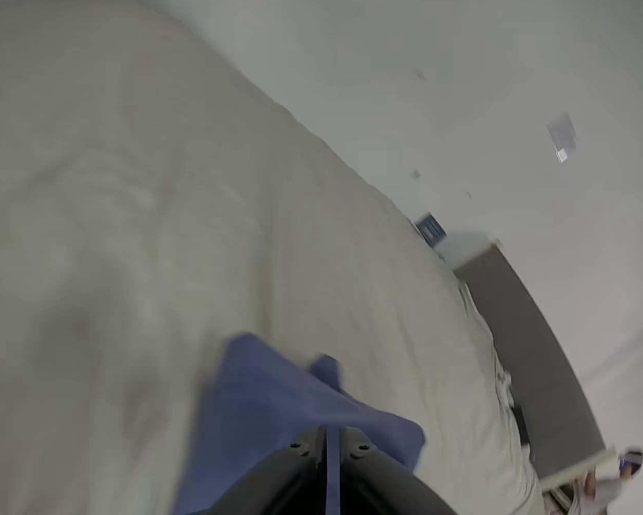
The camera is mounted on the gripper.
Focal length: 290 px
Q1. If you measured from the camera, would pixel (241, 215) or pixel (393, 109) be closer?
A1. pixel (241, 215)

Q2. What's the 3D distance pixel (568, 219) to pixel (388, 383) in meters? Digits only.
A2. 1.854

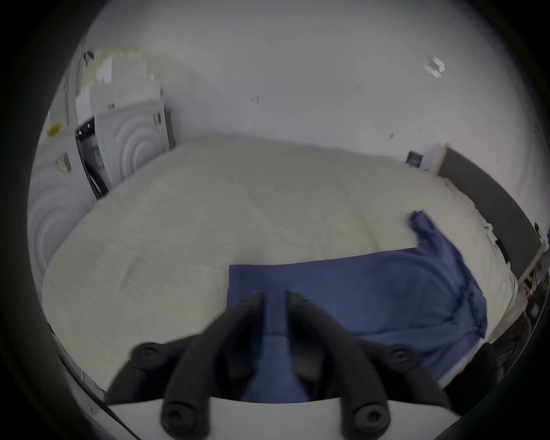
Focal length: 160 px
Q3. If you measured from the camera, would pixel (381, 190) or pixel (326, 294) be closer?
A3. pixel (326, 294)

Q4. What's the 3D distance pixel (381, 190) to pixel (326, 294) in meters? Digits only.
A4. 0.474

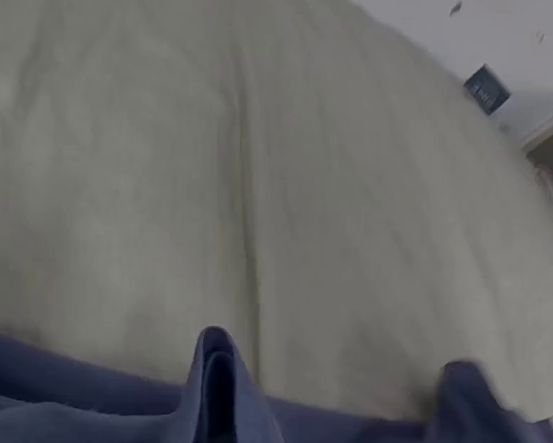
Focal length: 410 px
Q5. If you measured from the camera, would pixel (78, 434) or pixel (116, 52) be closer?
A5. pixel (78, 434)

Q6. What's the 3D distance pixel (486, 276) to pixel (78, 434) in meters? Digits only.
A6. 0.423

